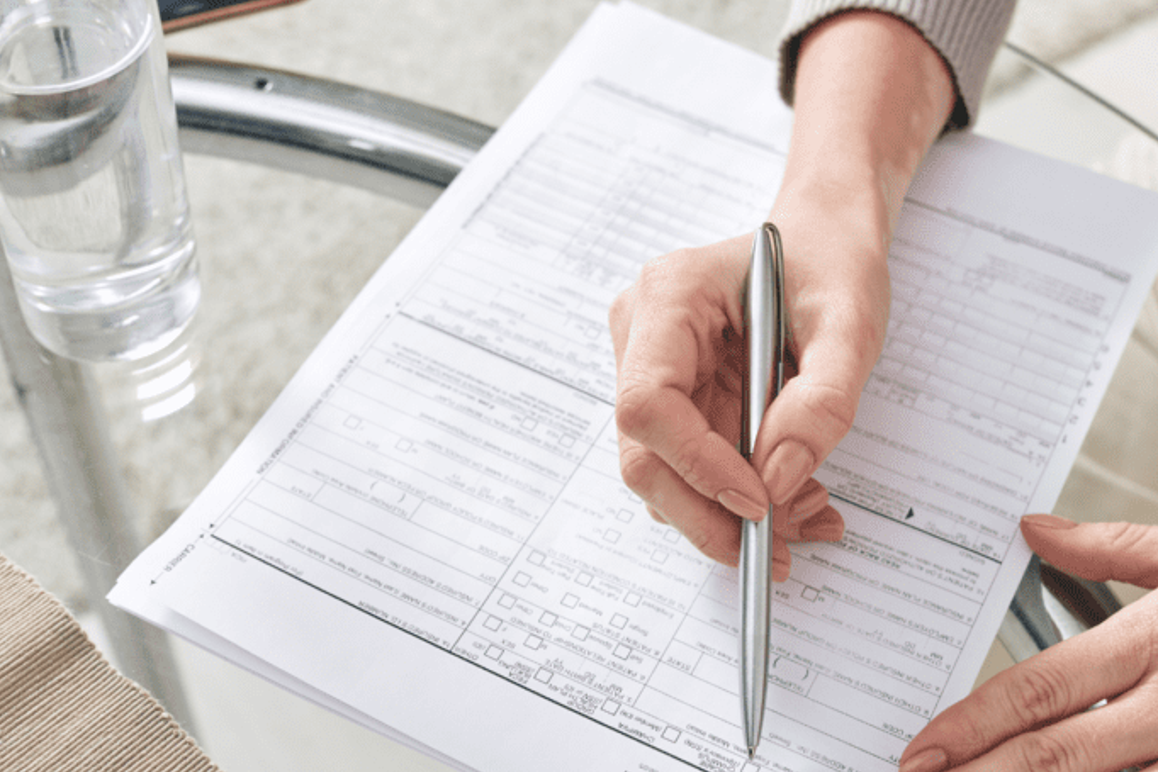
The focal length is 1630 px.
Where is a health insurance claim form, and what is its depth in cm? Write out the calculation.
Location: (537, 533)
Edge pixels: (224, 655), (1155, 263)
Size in the image = sqrt((1155 - 224)**2 + (655 - 263)**2) = 1010 px
True size ~ 28.4 cm
Depth = focal length * true size / size in the image = 1630 * 28.4 / 1010 = 45.8 cm
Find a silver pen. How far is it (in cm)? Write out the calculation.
Location: (749, 421)
Edge pixels: (749, 750), (766, 224)
Size in the image = sqrt((766 - 749)**2 + (750 - 224)**2) = 526 px
True size ~ 14.2 cm
Depth = focal length * true size / size in the image = 1630 * 14.2 / 526 = 44.0 cm
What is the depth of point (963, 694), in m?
0.435
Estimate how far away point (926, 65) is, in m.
0.534
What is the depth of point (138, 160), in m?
0.444
